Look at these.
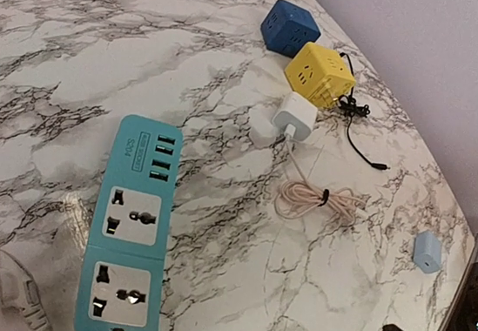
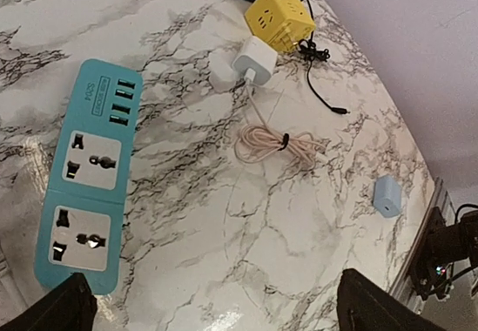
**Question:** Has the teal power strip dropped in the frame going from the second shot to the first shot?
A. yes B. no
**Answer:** A

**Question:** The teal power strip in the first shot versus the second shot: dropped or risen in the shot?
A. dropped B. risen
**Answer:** A

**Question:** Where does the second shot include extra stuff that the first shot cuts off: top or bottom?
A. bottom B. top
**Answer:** A

